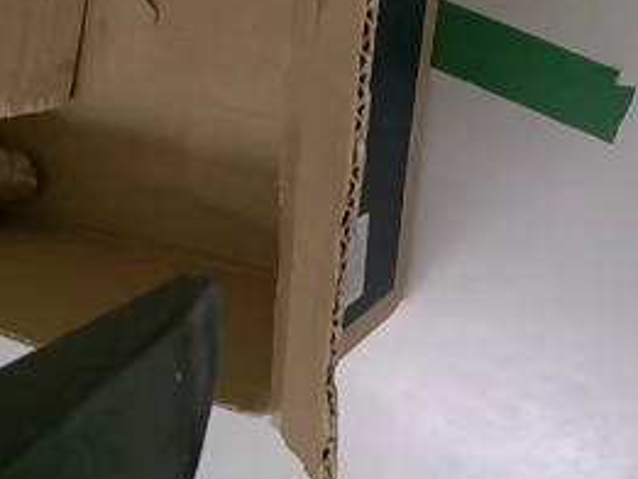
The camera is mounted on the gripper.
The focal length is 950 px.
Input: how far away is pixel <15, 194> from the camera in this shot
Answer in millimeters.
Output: Approximately 428 millimetres
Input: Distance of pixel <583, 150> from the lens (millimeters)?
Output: Approximately 339 millimetres
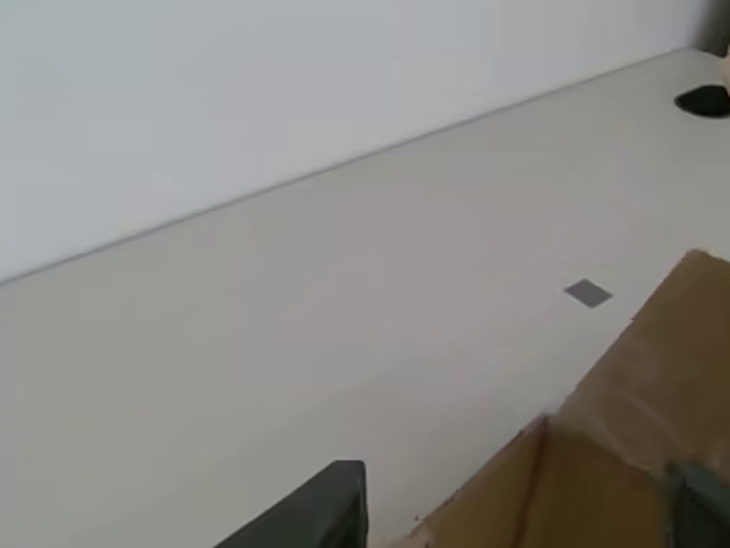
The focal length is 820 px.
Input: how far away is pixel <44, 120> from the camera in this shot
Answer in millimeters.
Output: Approximately 505 millimetres
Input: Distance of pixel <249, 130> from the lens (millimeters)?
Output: Approximately 606 millimetres
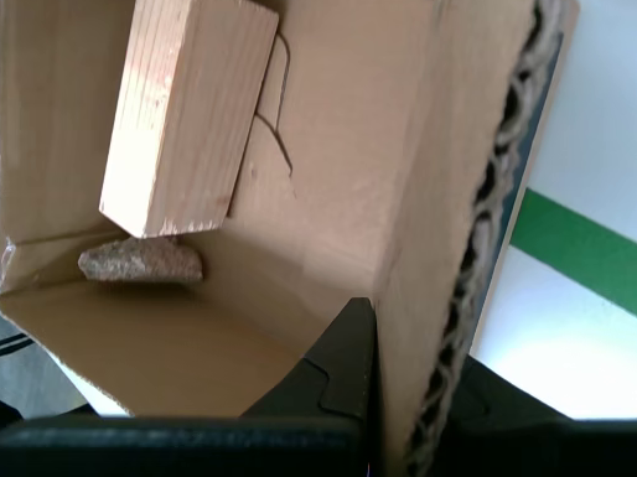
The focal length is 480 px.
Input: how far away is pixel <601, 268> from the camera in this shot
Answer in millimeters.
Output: Approximately 188 millimetres
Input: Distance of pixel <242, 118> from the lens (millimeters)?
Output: Approximately 258 millimetres
